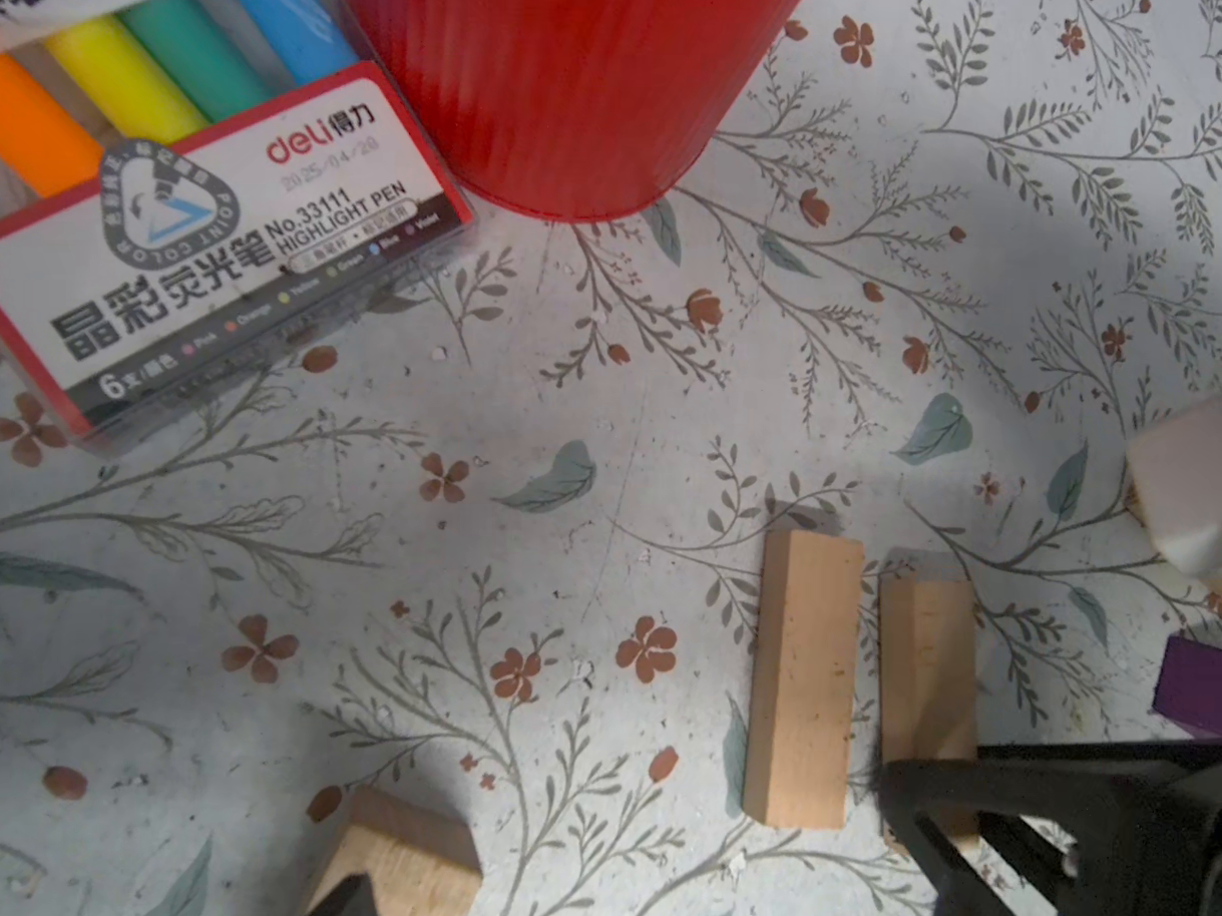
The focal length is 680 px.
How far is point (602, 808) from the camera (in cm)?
17.8
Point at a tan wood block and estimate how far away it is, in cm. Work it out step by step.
Location: (796, 722)
Edges: (754, 676), (853, 683)
Size in the image = sqrt((853 - 754)^2 + (683 - 676)^2) = 99 px
True size: about 2.8 cm
Distance from the camera = focal length * true size / size in the image = 680 * 2.8 / 99 = 19.2 cm
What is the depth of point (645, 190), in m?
0.19
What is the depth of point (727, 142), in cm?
20.7
